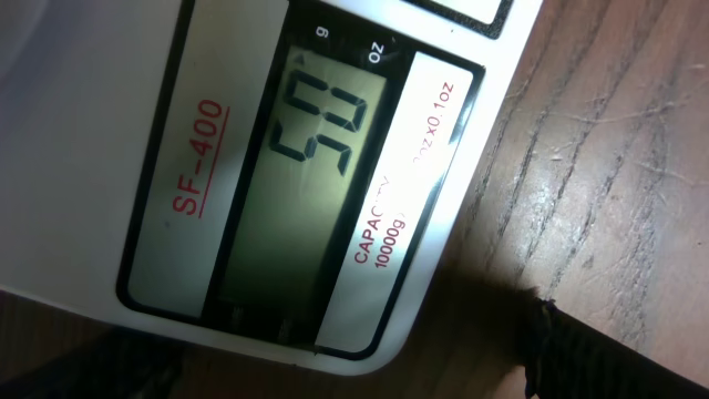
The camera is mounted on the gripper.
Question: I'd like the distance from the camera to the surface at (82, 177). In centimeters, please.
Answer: 6.9

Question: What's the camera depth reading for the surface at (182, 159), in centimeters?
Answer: 6.9

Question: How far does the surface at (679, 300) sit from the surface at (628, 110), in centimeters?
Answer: 5.4

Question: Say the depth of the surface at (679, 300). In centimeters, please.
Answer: 9.5

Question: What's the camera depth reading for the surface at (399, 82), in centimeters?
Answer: 7.0

